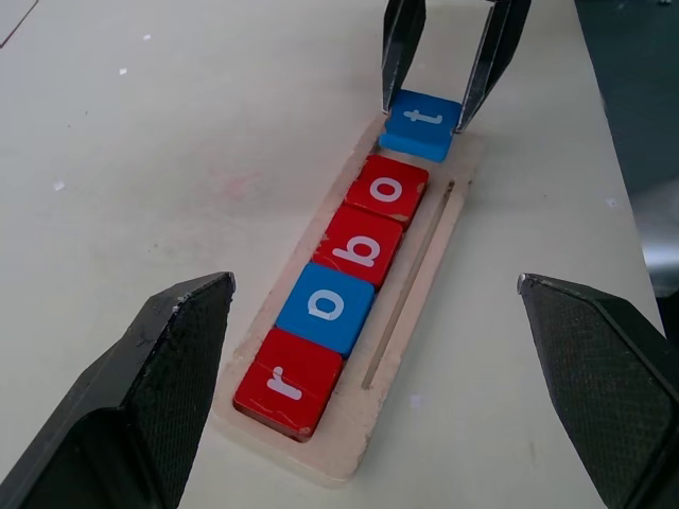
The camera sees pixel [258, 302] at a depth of 0.18 m.
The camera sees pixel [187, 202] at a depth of 0.21 m.
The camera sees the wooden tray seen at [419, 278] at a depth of 0.17 m.
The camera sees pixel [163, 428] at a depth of 0.07 m.
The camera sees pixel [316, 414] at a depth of 0.14 m.
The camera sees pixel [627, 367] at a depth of 0.06 m.
